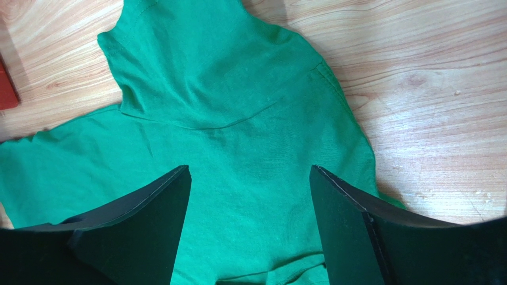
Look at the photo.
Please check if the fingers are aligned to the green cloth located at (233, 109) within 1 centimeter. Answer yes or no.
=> no
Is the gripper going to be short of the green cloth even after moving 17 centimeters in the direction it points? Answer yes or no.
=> no
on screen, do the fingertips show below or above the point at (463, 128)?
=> below
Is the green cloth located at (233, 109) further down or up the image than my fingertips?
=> up
